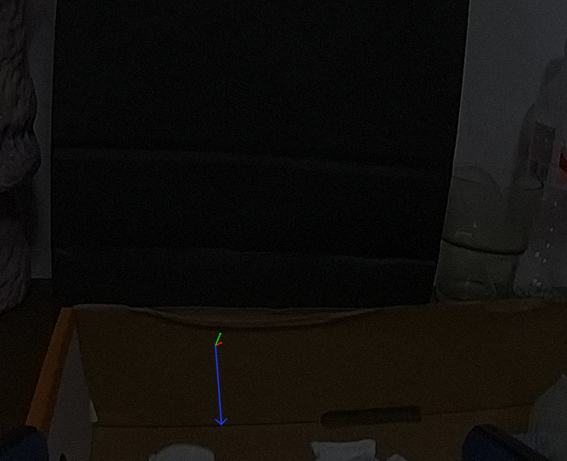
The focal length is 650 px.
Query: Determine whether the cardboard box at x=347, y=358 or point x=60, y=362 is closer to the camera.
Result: Point x=60, y=362.
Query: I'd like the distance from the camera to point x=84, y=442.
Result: Somewhere near 29.1 centimeters.
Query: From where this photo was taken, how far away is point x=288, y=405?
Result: Its depth is about 34.1 centimeters.
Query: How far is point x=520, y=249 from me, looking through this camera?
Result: 49.6 centimeters.
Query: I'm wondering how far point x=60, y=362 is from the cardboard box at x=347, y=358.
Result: Around 15.1 centimeters, point to point.
